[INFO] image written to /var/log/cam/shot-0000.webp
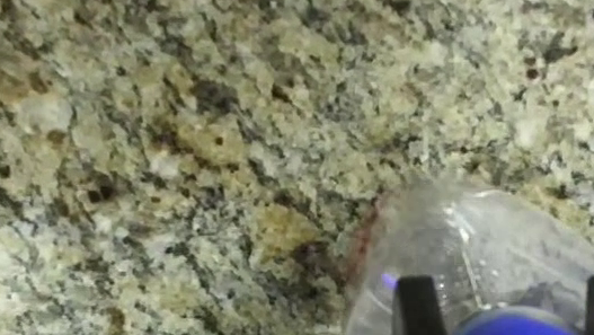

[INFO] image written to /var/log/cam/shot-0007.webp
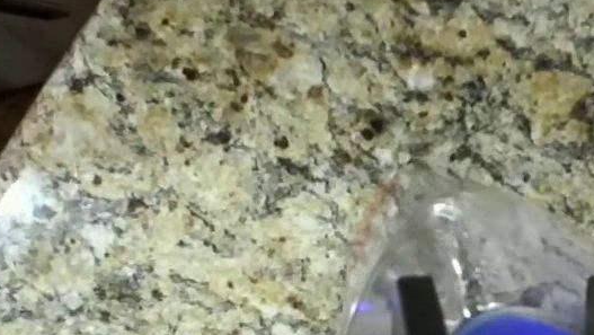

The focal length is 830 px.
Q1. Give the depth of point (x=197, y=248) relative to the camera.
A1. Approximately 33.0 centimetres

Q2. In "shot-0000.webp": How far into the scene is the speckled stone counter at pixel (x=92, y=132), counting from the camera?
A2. Approximately 31.6 centimetres

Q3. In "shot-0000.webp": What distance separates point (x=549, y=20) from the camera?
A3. Approximately 31.7 centimetres

